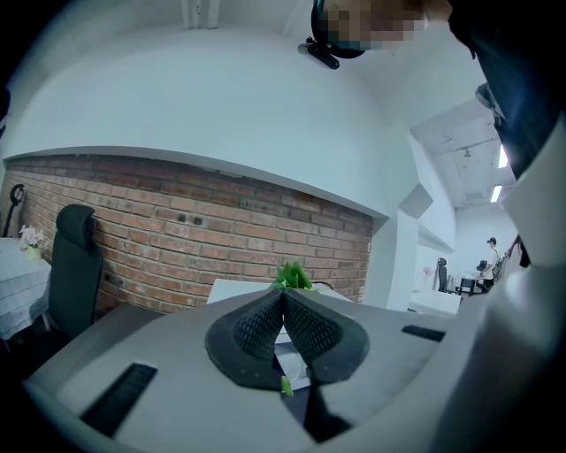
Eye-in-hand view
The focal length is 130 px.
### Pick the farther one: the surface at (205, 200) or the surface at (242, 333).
surface at (205, 200)

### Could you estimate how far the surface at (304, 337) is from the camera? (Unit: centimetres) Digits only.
7.5

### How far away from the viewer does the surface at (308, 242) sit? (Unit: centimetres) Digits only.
66.5

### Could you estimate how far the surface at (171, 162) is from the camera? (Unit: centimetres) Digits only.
45.5

